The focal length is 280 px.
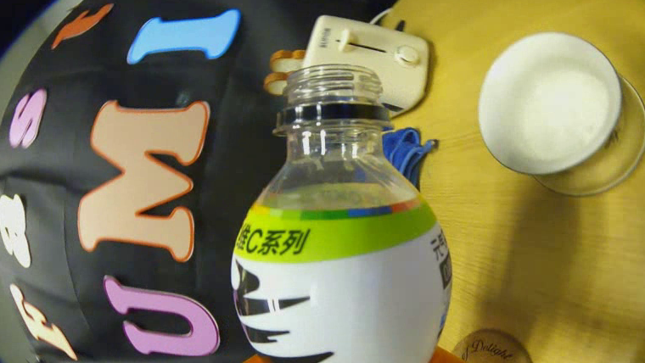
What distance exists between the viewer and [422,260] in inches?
2.54

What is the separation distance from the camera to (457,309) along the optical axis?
18.5 centimetres

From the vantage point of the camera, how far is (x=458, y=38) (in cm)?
24.9

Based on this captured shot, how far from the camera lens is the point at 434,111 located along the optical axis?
296 millimetres

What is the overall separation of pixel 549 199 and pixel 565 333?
9.5cm

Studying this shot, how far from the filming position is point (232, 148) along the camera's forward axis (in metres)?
0.617

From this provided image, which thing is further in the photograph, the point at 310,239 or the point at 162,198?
the point at 162,198

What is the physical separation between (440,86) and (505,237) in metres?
0.220

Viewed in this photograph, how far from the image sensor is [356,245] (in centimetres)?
6.1

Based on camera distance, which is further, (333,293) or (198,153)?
(198,153)

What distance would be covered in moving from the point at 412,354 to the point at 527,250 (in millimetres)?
131

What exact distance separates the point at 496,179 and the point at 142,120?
71.8 centimetres

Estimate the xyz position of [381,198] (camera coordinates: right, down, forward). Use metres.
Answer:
(0.016, 0.005, 0.071)

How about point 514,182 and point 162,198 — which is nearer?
point 514,182

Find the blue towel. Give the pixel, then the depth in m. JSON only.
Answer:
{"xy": [407, 148], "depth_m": 0.328}

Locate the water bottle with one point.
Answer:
[341, 282]

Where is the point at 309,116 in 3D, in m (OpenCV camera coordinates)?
(-0.004, -0.023, 0.081)

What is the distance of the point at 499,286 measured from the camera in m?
0.147

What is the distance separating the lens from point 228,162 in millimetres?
617
